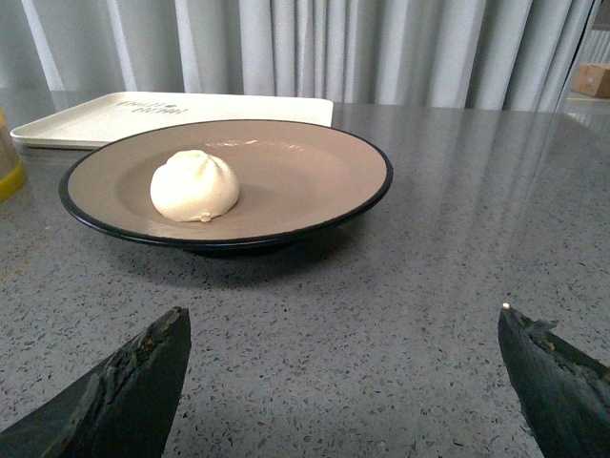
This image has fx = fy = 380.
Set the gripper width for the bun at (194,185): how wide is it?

5.6 centimeters.

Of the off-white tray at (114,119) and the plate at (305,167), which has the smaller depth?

The plate.

